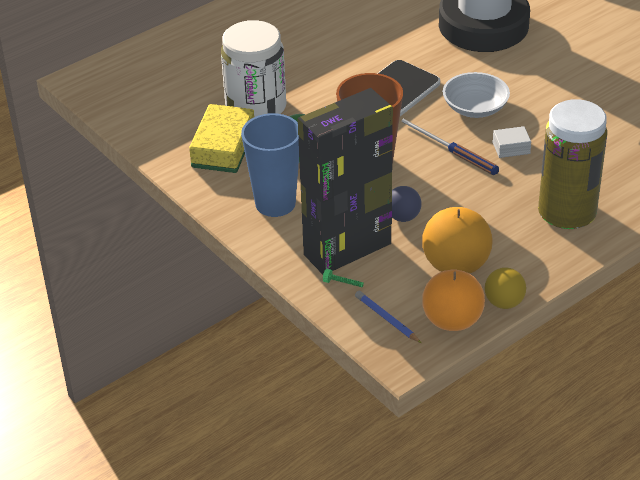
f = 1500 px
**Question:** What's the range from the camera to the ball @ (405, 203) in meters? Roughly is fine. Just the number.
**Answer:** 1.6

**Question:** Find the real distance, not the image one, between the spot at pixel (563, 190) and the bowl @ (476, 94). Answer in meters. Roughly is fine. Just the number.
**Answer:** 0.3

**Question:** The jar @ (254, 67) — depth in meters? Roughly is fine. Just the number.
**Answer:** 1.7

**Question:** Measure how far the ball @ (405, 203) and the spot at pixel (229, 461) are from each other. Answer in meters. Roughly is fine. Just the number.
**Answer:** 0.8

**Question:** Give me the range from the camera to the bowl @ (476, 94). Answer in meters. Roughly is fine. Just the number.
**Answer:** 1.8

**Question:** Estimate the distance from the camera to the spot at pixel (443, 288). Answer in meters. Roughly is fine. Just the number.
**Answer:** 1.5

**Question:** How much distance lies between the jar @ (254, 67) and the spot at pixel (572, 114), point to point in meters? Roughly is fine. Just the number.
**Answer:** 0.4

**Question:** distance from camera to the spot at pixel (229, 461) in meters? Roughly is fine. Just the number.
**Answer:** 2.3

